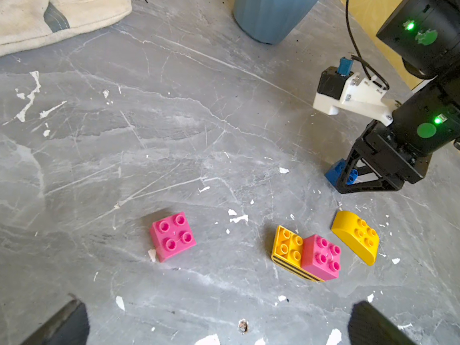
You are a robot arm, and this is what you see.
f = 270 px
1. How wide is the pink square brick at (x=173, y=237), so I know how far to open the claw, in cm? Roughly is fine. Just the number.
3
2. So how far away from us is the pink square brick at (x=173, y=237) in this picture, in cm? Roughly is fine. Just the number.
24
